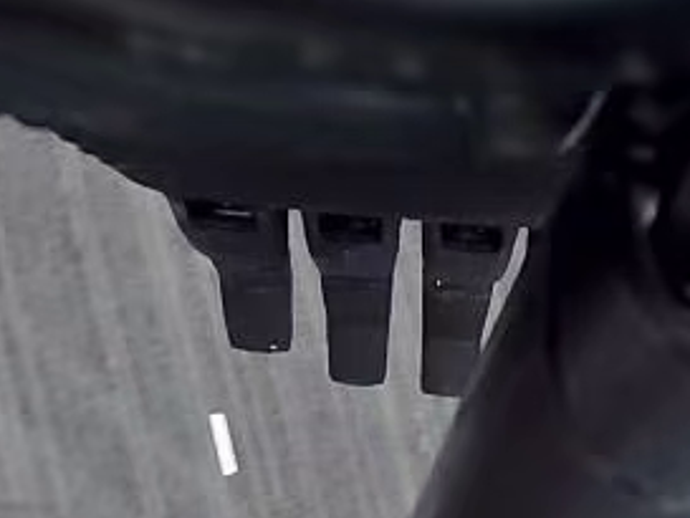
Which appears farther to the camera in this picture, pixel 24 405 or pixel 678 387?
pixel 24 405

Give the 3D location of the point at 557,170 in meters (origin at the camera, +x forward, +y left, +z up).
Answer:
(0.071, -0.019, 0.008)

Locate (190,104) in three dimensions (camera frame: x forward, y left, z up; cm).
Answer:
(6.7, 1.2, 1.2)

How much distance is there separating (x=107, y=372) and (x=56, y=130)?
61.8 centimetres

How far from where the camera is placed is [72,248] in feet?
2.258

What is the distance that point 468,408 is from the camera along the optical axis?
0.071 meters

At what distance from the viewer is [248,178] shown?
3.23 inches

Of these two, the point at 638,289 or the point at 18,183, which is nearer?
the point at 638,289

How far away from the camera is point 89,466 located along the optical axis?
631 millimetres

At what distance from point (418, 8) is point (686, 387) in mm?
32

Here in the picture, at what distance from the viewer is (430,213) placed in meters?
0.083

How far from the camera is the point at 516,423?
62mm

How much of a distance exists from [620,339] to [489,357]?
16 millimetres

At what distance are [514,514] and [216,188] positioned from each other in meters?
0.046

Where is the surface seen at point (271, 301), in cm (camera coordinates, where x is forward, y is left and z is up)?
(14.8, 1.3, -0.8)

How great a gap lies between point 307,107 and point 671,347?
0.111ft

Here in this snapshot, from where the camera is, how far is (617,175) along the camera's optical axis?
60 millimetres

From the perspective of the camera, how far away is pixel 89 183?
0.711 metres

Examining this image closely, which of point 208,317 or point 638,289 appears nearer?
point 638,289

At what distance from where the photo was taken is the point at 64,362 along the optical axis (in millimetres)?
655
